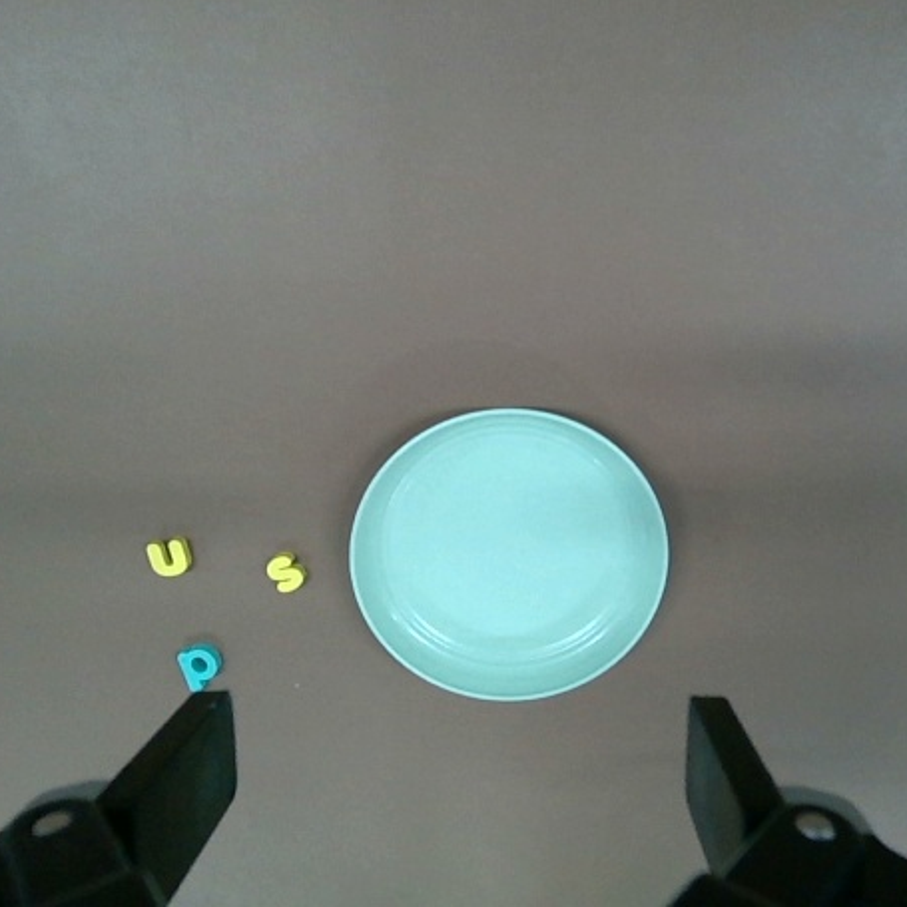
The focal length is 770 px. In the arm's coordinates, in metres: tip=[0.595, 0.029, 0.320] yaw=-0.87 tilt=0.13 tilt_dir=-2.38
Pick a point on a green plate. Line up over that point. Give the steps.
Green plate: at (509, 557)
Going straight down, the gripper lands at: (491, 408)
Gap right in the picture ≈ 0.009 m
Gap up in the picture ≈ -0.103 m
Picture right, in the arm's axes = (cos(yaw), sin(yaw)) = (cos(-0.87), sin(-0.87)) = (0.645, -0.764)
Picture up, in the arm's axes = (-sin(yaw), cos(yaw)) = (0.764, 0.645)
Move = gap right · picture right + gap up · picture up = 0.009 · (0.645, -0.764) + (-0.103) · (0.764, 0.645) = (-0.073, -0.073) m
Goal = tip + move = (0.595, 0.029) + (-0.073, -0.073) = (0.522, -0.044) m
Length of the move = √((-0.073)² + (-0.073)²) = 0.103 m
Lined up to begin with (within 0.02 m)? 0.103 ≥ 0.02, so no
